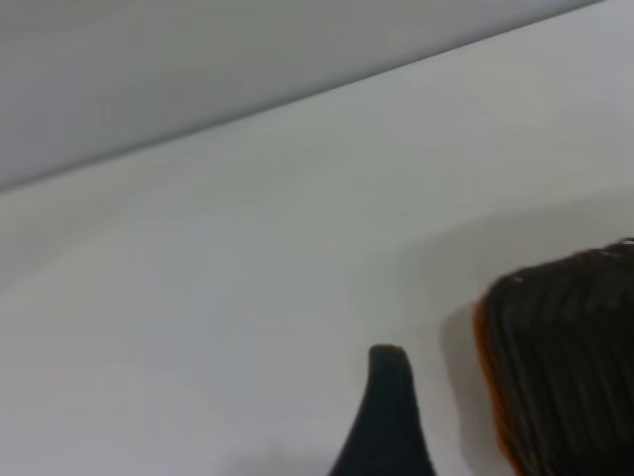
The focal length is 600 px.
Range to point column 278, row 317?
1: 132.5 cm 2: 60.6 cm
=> 2: 60.6 cm
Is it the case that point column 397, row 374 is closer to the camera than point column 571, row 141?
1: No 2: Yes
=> 2: Yes
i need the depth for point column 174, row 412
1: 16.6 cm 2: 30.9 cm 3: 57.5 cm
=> 3: 57.5 cm
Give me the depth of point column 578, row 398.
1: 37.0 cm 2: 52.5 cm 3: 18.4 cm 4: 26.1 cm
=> 2: 52.5 cm
